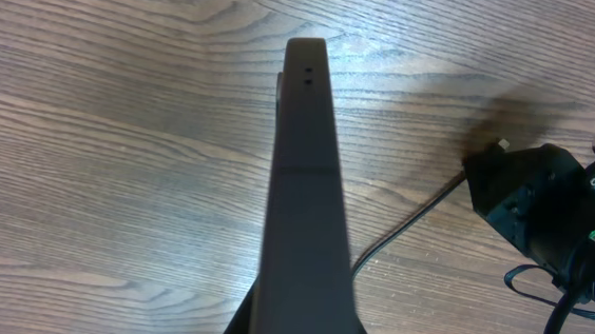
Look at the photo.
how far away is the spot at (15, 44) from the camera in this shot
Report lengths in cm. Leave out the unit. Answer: 27
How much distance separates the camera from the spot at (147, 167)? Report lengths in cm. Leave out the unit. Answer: 31
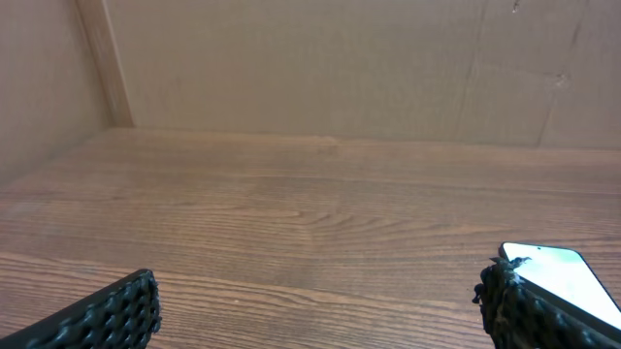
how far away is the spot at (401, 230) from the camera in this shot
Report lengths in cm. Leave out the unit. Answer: 38
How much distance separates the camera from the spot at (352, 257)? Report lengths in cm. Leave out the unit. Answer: 34
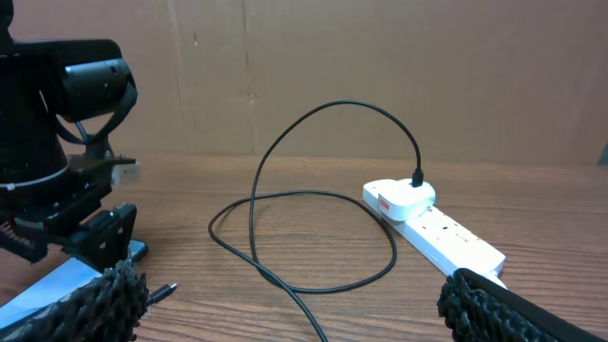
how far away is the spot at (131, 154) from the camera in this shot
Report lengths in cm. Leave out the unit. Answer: 67
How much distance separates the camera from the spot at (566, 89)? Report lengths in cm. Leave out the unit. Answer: 53
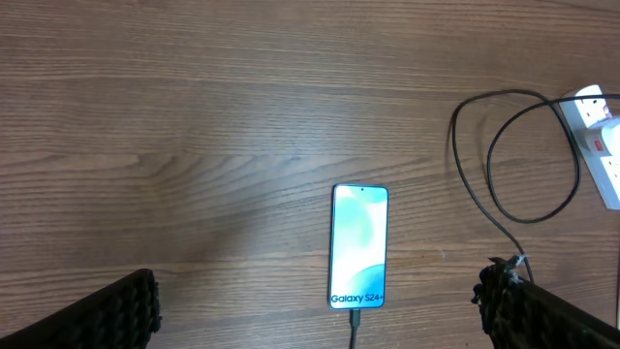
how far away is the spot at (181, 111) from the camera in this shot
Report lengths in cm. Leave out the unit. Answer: 37
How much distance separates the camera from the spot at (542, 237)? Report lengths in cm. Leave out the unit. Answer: 49
